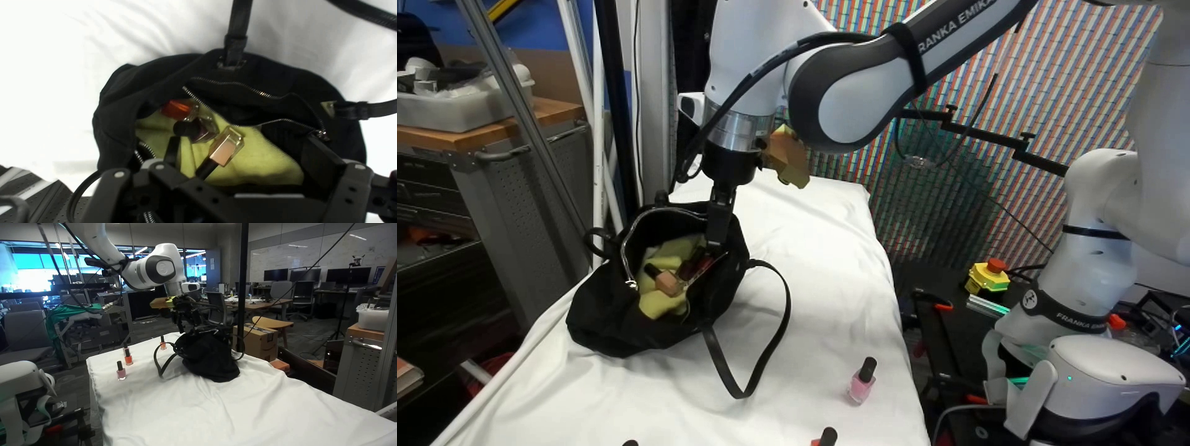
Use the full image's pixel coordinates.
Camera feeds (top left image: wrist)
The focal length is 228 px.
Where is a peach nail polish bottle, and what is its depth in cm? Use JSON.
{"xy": [225, 150], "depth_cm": 29.3}
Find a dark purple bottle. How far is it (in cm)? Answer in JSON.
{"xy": [205, 128], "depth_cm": 27.3}
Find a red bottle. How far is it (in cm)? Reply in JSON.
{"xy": [177, 108], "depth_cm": 28.1}
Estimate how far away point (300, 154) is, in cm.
29.3
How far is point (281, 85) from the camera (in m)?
0.231
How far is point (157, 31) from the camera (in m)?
0.290
